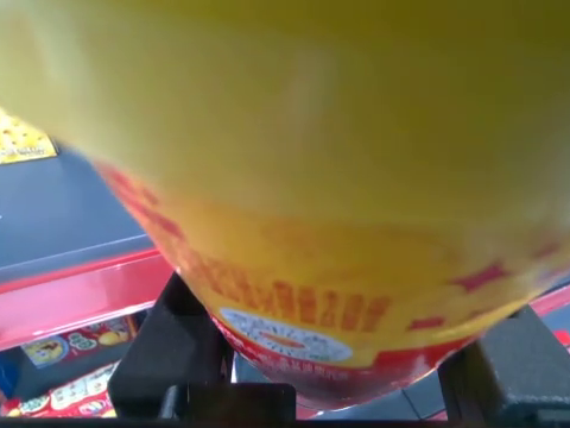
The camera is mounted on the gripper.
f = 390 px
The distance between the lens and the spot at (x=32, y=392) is 475 millimetres.
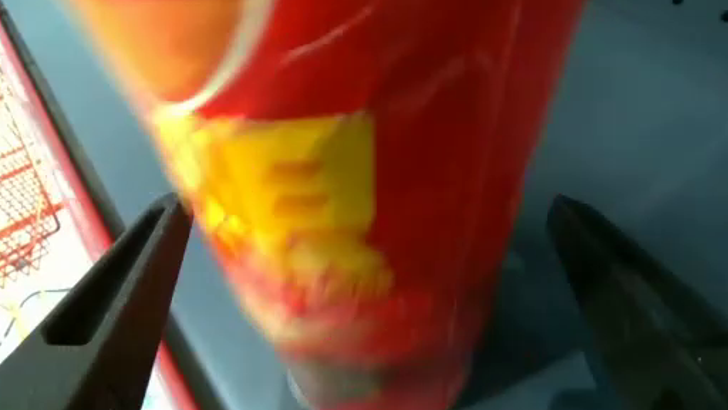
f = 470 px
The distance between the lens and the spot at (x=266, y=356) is 186 millimetres.
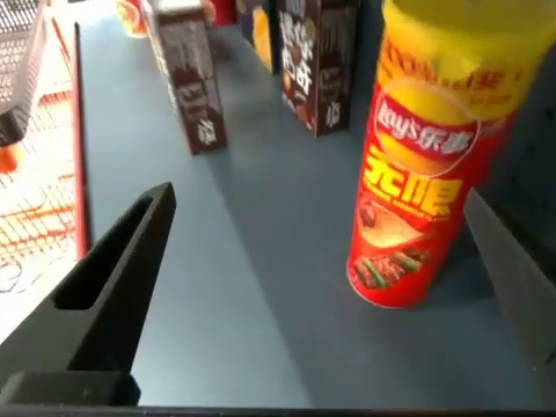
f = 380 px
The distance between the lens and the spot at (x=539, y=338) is 83 millimetres.
